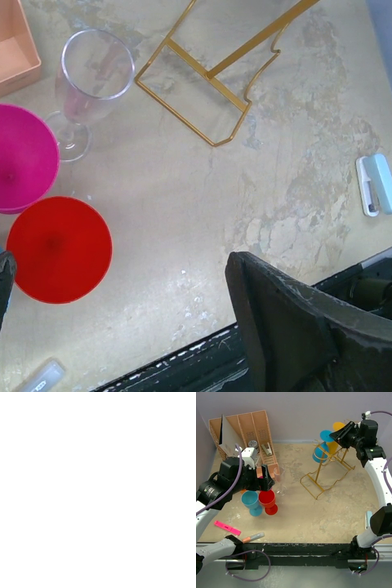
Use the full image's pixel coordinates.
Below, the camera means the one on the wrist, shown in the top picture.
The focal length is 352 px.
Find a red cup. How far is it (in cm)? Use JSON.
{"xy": [59, 249], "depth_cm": 28.4}
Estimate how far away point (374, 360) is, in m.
0.063
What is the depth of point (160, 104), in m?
0.501
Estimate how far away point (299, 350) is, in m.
0.093
